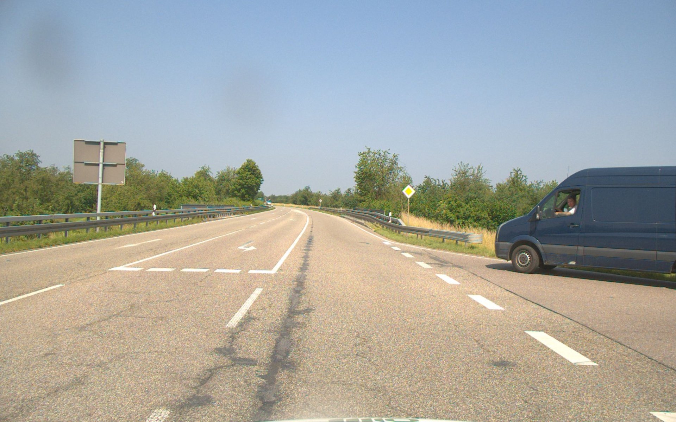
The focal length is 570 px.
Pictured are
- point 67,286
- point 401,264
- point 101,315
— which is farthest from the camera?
point 401,264

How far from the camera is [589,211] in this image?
13469 mm

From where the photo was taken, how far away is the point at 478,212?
69980mm

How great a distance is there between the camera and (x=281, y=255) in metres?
15.3

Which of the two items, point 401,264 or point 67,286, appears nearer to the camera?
point 67,286

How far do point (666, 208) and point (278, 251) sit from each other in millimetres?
9889

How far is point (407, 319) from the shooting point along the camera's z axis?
740 centimetres

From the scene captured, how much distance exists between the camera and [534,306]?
8592 mm

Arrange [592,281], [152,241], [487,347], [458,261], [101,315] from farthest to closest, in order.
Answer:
[152,241] > [458,261] > [592,281] > [101,315] > [487,347]

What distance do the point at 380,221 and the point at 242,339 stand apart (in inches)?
1266

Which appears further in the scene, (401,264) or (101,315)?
(401,264)

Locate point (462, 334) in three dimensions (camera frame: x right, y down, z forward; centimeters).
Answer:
(139, 141, 663)

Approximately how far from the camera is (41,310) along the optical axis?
736 cm

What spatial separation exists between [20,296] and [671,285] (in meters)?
12.0

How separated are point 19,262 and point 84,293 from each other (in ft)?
16.2

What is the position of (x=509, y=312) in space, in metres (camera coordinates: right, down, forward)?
(2.38, 1.43, 8.13)

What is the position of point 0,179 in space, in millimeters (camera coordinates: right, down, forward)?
(-46545, -3651, 77212)

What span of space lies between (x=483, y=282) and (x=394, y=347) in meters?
5.62

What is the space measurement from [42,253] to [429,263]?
10.00m

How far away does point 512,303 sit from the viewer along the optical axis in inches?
350

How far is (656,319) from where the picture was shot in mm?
7860

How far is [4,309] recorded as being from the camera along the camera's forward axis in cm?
743
